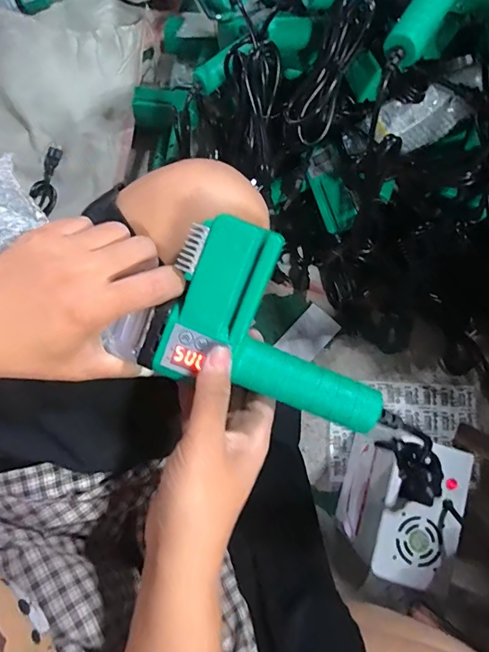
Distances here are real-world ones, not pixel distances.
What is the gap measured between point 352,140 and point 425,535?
1.621 feet

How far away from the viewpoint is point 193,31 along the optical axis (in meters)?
0.70

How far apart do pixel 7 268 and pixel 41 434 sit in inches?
5.49

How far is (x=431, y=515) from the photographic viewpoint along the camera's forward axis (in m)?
0.52

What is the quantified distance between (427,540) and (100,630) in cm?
39.2

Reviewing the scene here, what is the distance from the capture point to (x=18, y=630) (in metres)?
0.24

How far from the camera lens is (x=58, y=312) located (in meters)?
0.24

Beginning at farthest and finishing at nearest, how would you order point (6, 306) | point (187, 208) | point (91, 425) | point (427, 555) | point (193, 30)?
point (193, 30)
point (427, 555)
point (91, 425)
point (187, 208)
point (6, 306)

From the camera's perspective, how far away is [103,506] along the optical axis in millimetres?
352

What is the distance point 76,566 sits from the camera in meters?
0.32

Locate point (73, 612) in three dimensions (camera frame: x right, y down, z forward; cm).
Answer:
(-11.2, 18.8, 29.1)

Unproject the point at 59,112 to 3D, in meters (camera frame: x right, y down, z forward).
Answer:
(-0.362, -0.422, 0.805)

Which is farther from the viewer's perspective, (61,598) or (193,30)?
(193,30)

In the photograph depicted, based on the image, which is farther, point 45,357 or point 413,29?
point 413,29

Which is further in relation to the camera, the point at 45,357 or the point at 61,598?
the point at 61,598

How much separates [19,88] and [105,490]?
0.83 meters

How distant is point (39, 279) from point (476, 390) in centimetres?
75.5

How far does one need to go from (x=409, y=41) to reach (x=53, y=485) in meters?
0.47

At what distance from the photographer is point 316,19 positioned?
1.536 ft

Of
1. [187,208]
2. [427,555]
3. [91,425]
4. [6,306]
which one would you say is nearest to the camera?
[6,306]

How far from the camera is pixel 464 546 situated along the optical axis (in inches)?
28.45

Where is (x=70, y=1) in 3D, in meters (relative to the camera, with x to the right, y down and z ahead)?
(-0.366, -0.685, 0.849)

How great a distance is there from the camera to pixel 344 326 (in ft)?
2.48
